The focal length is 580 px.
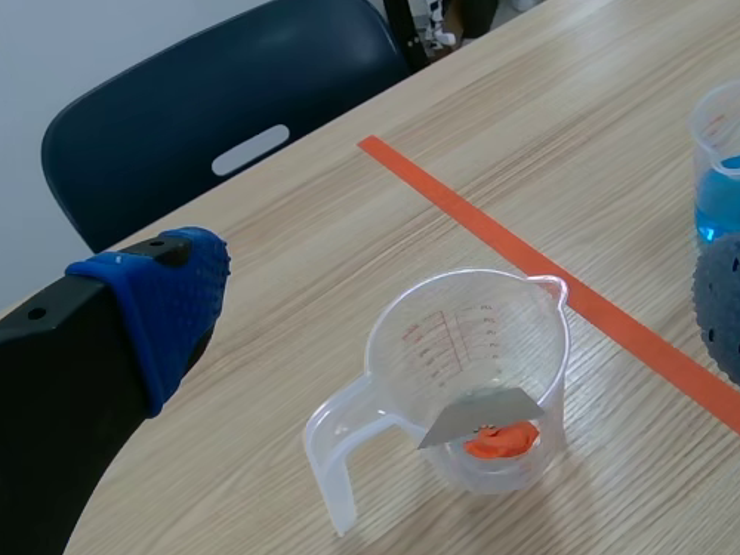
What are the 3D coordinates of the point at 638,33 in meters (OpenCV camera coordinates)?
(0.271, -0.247, 0.563)

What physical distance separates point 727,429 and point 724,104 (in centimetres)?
19.4

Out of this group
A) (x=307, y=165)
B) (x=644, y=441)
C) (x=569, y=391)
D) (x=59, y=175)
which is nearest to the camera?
(x=644, y=441)

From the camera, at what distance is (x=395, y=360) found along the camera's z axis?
296 mm

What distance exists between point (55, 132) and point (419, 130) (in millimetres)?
391

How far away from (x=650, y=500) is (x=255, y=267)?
32.9 cm

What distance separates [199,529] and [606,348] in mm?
254

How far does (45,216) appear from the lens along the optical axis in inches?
44.18

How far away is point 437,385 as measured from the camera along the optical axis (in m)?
0.335

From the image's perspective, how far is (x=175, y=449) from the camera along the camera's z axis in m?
0.377

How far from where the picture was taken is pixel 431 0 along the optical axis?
6.577ft

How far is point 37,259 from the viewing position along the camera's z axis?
44.05 inches

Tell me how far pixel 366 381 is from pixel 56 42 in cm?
108.7

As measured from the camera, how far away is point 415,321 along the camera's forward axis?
302 millimetres

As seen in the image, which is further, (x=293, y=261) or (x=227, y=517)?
(x=293, y=261)

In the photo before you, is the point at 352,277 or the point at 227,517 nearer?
the point at 227,517

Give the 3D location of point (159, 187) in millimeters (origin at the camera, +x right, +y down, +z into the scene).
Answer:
(-247, -107, 697)

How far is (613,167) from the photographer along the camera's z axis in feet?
1.437

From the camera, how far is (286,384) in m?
0.388

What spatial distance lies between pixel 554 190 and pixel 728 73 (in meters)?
0.205

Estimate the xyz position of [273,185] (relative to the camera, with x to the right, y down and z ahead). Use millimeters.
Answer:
(-91, -87, 557)

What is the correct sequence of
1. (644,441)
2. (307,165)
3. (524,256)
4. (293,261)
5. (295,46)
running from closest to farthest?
1. (644,441)
2. (524,256)
3. (293,261)
4. (307,165)
5. (295,46)

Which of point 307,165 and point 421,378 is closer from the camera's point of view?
point 421,378
